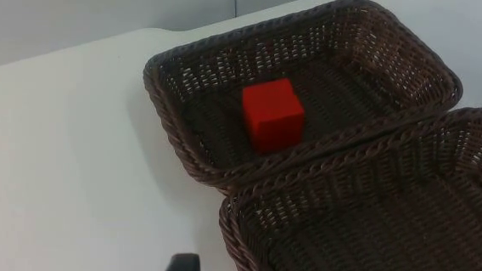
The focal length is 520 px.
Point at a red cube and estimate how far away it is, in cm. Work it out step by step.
Position in the image: (273, 110)
Endpoints: (246, 122), (303, 109)
Apparent size = √((303 - 246)² + (122 - 109)²) = 58 px
Real size ≈ 5.7 cm
Distance from the camera = focal length × real size / apparent size = 520 × 5.7 / 58 = 51.1 cm
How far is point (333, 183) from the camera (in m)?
0.483
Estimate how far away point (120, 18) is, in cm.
68.6
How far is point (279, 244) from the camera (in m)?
0.478
